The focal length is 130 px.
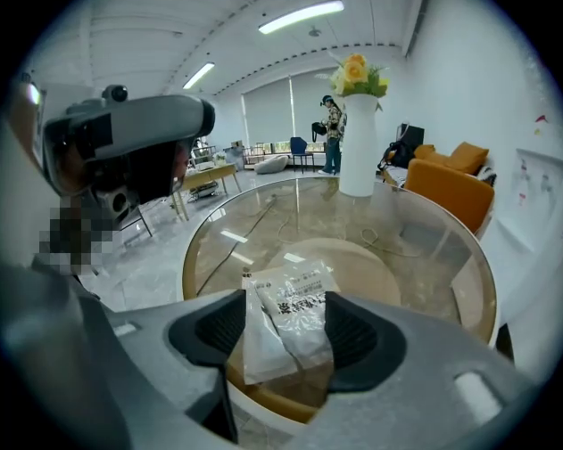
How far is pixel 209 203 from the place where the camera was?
5.839ft

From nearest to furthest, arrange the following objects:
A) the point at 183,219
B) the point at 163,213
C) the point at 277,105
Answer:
the point at 183,219, the point at 163,213, the point at 277,105

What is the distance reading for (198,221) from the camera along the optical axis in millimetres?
1338

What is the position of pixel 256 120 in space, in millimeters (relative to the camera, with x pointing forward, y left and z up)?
(3522, 788, 3248)

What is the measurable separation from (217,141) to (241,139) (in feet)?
4.06

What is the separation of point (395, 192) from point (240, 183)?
2749mm

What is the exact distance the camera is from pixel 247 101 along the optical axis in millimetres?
3270

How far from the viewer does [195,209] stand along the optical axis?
163.9 centimetres

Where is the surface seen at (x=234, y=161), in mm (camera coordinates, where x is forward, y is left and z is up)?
(3950, 1522, 2032)

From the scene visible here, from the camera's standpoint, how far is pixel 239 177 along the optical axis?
10.551ft

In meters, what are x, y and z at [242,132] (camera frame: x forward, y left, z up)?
(3.817, 1.302, 3.055)

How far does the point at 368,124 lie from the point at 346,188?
6.45 inches

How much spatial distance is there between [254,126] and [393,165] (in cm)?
400.2

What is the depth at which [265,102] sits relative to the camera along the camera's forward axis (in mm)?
3100

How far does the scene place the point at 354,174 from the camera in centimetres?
29.2

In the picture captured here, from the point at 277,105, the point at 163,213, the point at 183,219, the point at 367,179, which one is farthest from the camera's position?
the point at 277,105

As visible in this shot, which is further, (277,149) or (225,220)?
(277,149)

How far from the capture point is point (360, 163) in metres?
0.27

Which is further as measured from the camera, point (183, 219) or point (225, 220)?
point (183, 219)

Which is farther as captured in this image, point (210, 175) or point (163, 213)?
point (163, 213)

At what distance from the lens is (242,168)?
13.609ft

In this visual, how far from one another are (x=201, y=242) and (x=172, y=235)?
51.57 inches

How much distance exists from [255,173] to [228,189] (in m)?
1.48
